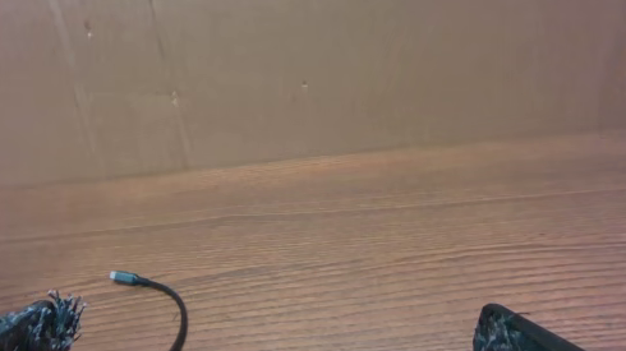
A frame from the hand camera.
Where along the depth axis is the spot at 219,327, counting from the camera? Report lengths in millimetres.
about 340mm
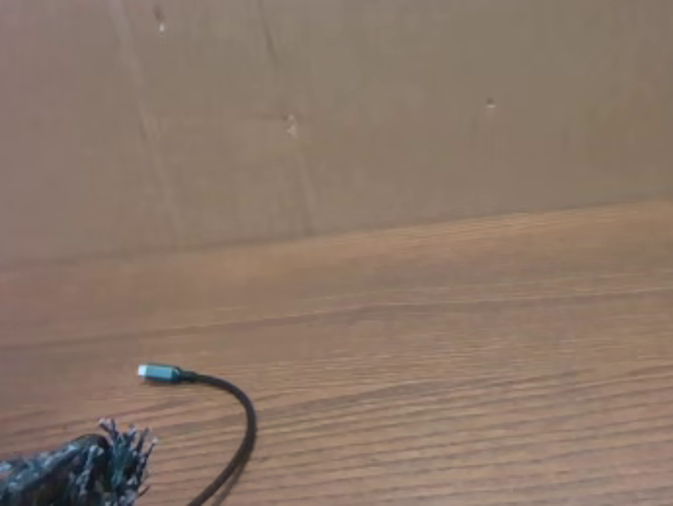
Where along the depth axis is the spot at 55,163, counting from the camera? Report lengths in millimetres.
about 696mm
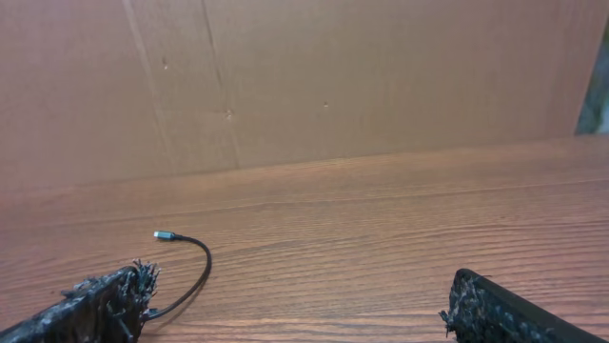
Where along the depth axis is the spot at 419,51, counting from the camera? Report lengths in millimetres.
about 539mm
